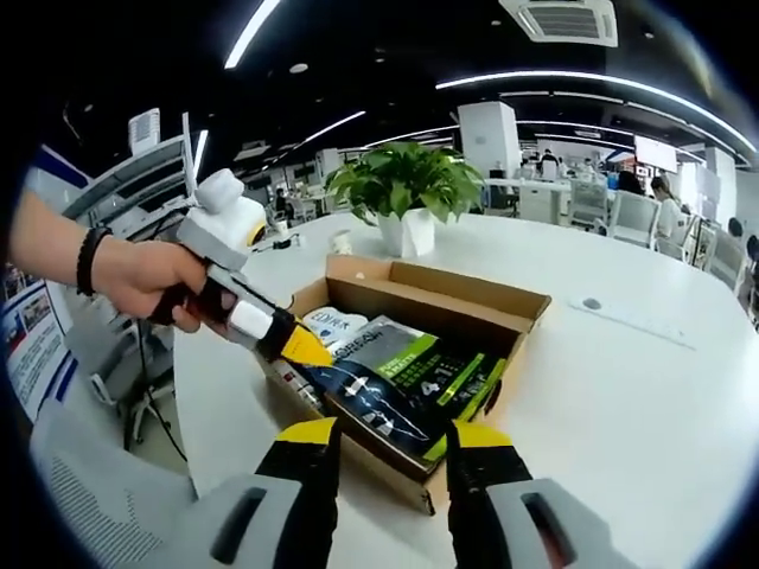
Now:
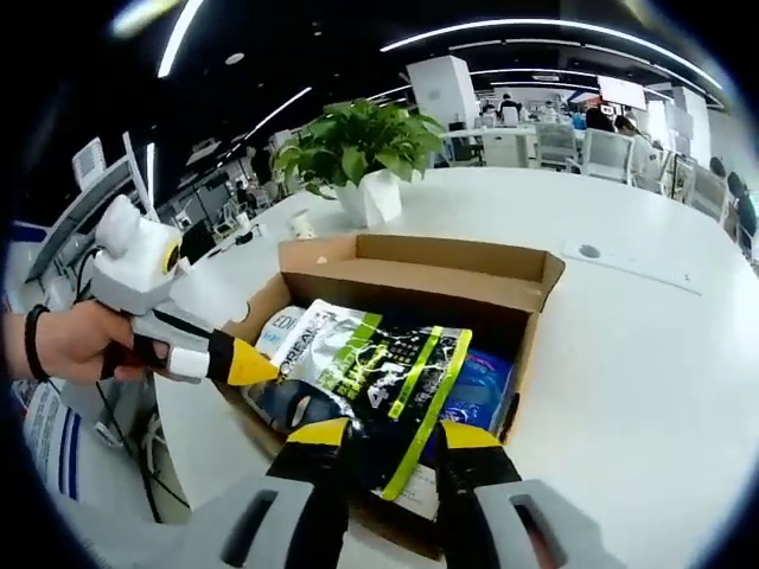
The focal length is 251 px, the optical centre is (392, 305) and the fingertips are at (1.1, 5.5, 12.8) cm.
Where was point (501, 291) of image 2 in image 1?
[502, 319]
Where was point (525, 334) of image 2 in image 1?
[513, 347]
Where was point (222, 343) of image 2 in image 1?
[285, 315]
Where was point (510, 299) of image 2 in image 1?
[507, 323]
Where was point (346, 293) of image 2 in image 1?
[381, 303]
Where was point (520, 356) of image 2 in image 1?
[505, 361]
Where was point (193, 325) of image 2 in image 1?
[257, 293]
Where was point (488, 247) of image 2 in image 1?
[501, 287]
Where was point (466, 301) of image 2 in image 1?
[470, 318]
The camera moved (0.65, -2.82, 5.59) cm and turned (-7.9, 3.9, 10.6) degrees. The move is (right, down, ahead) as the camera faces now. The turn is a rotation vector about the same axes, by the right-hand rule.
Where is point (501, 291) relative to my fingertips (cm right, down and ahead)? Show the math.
In image 1: (502, 319)
Lens distortion: small
With the camera's turn undone = (502, 319) rotated by (7.9, -3.9, -10.6) degrees = (480, 266)
Parallax in y = 266 - 291 = -25 px
Pixels from centre = 266 - 305 = -39 px
Depth = (focal length * move down - pixels from centre * move ahead) / parallax = (251 * (-2.82) - (-39) * 5.59) / (-25) = (-707.82 - (-218.01)) / (-25) = -489.81 / (-25) = 19.6 cm
Right of the camera ~ 9.1 cm
Down from the camera ~ -1.2 cm
Offset = (right, down, depth) - fingertips = (9.1, -1.2, 19.6) - (1.1, 5.5, 12.8) = (8.0, -6.7, 6.8) cm
Between the fingers? no
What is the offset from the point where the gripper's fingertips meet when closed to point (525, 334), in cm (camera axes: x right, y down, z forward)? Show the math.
In image 1: (513, 347)
Lens distortion: small
With the camera's turn undone = (513, 347) rotated by (7.9, -3.9, -10.6) degrees = (494, 291)
Parallax in y = 291 - 334 = -43 px
Pixels from centre = 291 - 305 = -14 px
Depth = (focal length * move down - pixels from centre * move ahead) / parallax = (251 * (-2.82) - (-14) * 5.59) / (-43) = (-707.82 - (-78.26)) / (-43) = -629.56 / (-43) = 14.6 cm
Right of the camera ~ 8.6 cm
Down from the camera ~ 1.9 cm
Offset = (right, down, depth) - fingertips = (8.6, 1.9, 14.6) - (1.1, 5.5, 12.8) = (7.5, -3.6, 1.8) cm
Between the fingers? no
